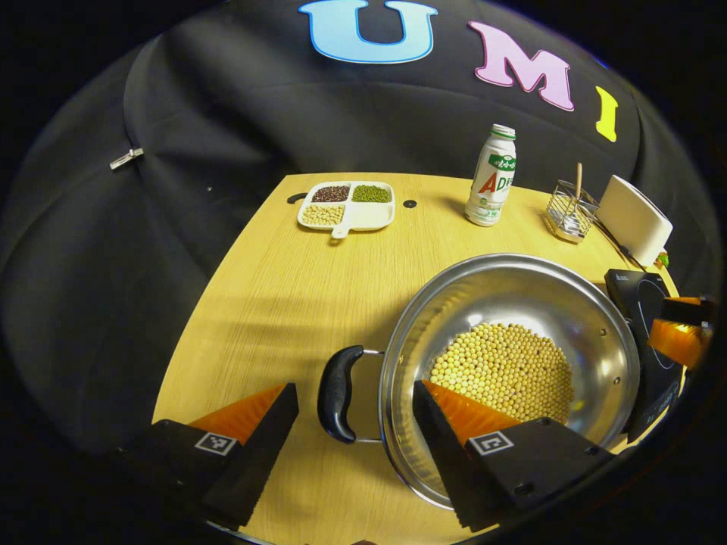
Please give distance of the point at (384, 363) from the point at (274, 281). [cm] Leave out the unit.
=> 20.0
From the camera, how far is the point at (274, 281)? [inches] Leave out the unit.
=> 11.5
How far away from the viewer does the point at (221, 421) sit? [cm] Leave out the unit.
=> 7.9
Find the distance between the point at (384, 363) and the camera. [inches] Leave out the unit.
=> 5.8
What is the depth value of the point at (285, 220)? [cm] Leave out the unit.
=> 39.2
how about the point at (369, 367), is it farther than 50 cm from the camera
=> nope
